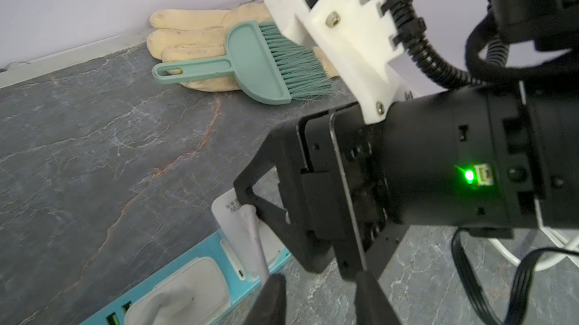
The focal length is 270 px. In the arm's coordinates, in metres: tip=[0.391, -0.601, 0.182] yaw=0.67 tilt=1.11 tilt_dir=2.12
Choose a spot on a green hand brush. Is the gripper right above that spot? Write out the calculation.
Green hand brush: at (278, 72)
Going straight down, the gripper lands at: (267, 318)
Gap right in the image ≈ -0.013 m, ignoring height (the point only appears right of the landing spot because of the viewpoint)
Gap up in the image ≈ 0.240 m
Image right, in the arm's axes = (cos(yaw), sin(yaw)) = (cos(0.67), sin(0.67)) = (0.784, 0.621)
Image up, in the arm's axes = (-sin(yaw), cos(yaw)) = (-0.621, 0.784)
Move = gap right × image right + gap up × image up = -0.013 × (0.784, 0.621) + 0.240 × (-0.621, 0.784) = (-0.159, 0.180) m
New position = tip + move = (0.391, -0.601) + (-0.159, 0.180) = (0.232, -0.421) m
Distance to move = √((-0.159)² + 0.180²) = 0.240 m
Lined up (within 0.02 m)? 0.240 ≥ 0.02, so no
